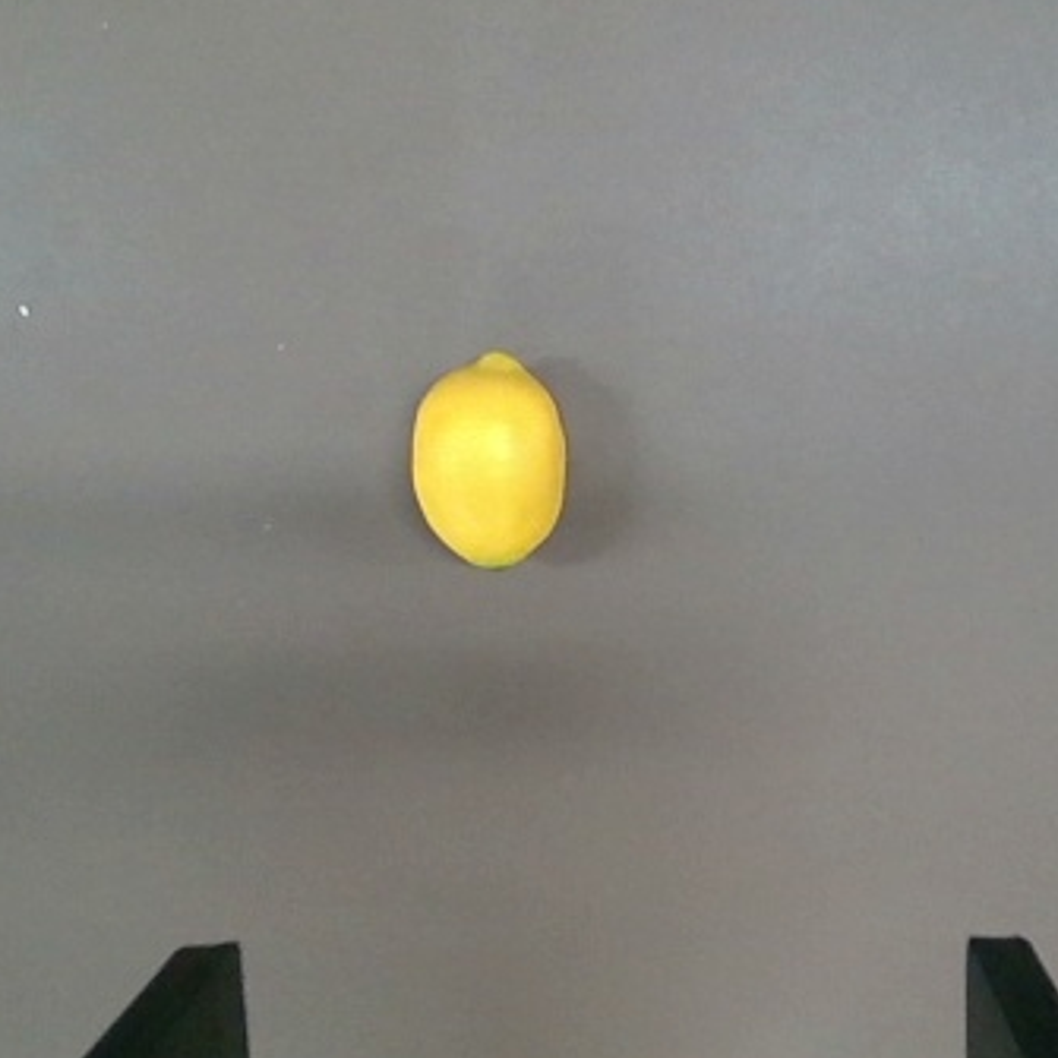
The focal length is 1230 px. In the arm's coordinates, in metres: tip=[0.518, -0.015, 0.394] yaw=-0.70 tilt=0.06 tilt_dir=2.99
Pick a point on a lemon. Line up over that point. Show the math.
Lemon: at (484, 431)
Where the gripper would land: (697, 519)
Error right in the image ≈ -0.083 m
Error up in the image ≈ 0.046 m
Image right, in the arm's axes = (cos(yaw), sin(yaw)) = (cos(-0.70), sin(-0.70)) = (0.765, -0.644)
Image up, in the arm's axes = (-sin(yaw), cos(yaw)) = (0.644, 0.765)
Move = error right × image right + error up × image up = -0.083 × (0.765, -0.644) + 0.046 × (0.644, 0.765) = (-0.034, 0.089) m
New position = tip + move = (0.518, -0.015) + (-0.034, 0.089) = (0.484, 0.074) m
Distance to move = √((-0.034)² + 0.089²) = 0.095 m
Lined up already (within 0.02 m)? 0.095 ≥ 0.02, so no
